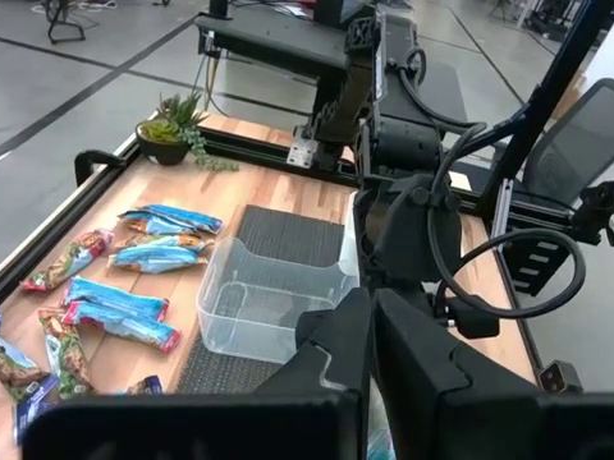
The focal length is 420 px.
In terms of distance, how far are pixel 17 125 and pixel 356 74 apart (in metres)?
1.911

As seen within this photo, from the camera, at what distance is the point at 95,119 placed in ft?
6.875

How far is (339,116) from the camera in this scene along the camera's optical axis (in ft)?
2.489

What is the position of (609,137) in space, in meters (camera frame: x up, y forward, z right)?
(0.303, 1.276, 0.986)

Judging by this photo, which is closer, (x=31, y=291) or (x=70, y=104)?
(x=31, y=291)

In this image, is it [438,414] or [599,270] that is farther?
[599,270]

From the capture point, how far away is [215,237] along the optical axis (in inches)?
24.23

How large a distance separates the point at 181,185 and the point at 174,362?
0.306 m

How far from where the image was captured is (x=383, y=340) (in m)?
0.087

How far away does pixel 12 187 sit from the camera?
5.591 feet

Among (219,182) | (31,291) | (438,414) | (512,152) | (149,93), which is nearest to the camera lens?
(438,414)

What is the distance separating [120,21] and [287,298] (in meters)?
3.021

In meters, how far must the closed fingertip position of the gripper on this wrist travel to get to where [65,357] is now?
0.444

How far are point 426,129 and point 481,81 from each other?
11.128 feet

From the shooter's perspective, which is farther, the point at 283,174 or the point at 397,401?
the point at 283,174

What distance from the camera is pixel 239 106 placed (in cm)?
240.5

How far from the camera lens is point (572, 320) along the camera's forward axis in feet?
5.689

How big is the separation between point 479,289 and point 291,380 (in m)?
0.655

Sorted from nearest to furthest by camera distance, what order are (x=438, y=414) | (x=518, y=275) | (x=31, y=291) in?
(x=438, y=414) < (x=31, y=291) < (x=518, y=275)

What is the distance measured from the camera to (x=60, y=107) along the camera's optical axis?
2.108m

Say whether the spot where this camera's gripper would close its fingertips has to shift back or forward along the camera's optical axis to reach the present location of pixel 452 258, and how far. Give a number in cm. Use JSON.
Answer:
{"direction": "forward", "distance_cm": 16.3}

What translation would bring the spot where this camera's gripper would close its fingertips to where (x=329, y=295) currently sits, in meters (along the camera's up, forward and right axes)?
(-0.071, 0.466, 0.014)

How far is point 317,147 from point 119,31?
2565 millimetres

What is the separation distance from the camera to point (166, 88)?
241.5 cm

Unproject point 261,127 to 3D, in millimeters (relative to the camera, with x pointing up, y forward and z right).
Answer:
(205, 834, -89)

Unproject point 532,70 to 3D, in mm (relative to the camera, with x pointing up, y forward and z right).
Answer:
(1453, 3631, 2059)

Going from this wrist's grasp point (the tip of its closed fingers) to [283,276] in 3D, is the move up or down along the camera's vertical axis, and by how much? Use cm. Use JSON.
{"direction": "down", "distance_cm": 4.3}
